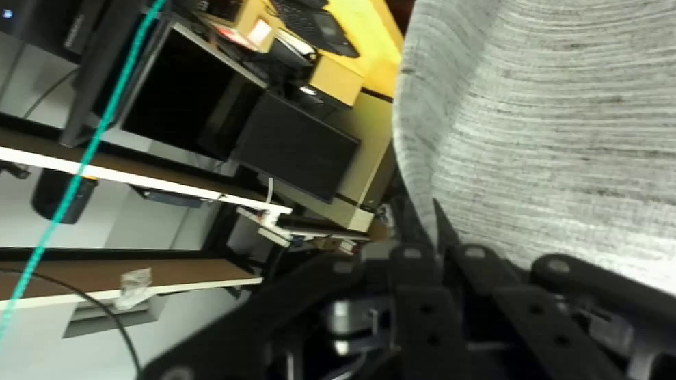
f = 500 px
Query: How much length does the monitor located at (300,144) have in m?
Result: ~0.6 metres
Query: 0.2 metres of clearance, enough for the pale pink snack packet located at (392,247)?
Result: pale pink snack packet not visible
